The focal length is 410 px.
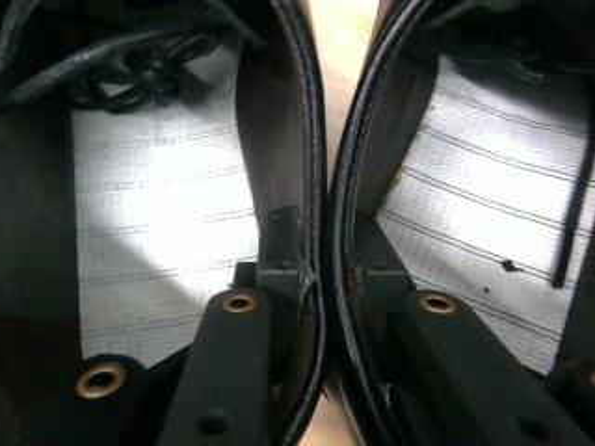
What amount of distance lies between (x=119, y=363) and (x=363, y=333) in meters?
0.044

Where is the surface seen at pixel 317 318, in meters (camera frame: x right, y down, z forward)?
(0.004, 0.019, 0.083)

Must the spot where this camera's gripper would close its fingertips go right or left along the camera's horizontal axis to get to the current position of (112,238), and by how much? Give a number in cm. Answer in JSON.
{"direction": "left", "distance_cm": 8.8}

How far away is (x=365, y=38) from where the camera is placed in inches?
7.31

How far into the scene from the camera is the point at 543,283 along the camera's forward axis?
0.166m

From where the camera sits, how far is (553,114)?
17.8 centimetres

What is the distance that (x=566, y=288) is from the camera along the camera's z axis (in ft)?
0.543

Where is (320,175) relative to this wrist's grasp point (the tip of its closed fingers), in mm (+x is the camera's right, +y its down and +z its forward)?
(3, -17, -21)

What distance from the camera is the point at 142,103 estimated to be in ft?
0.623

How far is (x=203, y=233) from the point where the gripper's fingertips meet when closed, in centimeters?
8.1

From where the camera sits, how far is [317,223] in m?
0.089

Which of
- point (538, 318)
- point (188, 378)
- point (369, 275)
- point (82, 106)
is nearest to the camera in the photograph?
point (188, 378)

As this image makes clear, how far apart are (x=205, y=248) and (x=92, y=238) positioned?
54 mm

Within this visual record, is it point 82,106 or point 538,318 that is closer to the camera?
point 538,318

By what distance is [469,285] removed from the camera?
166 millimetres

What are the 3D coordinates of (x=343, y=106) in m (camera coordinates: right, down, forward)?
(0.020, -0.052, 0.181)

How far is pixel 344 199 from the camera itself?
0.283 ft

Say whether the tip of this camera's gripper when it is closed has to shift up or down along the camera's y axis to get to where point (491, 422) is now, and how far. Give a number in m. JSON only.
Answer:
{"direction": "down", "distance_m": 0.018}

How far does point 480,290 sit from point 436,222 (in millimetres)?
32

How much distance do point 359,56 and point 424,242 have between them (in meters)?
0.088

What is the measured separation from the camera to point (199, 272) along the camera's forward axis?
17.9 centimetres

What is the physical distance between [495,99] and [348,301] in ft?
0.469

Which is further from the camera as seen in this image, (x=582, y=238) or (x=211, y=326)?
(x=582, y=238)

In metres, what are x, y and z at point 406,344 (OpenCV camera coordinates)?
(0.018, 0.021, 0.069)

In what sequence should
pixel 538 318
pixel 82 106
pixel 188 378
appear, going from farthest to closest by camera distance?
pixel 82 106 > pixel 538 318 > pixel 188 378

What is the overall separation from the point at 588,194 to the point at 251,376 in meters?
0.173
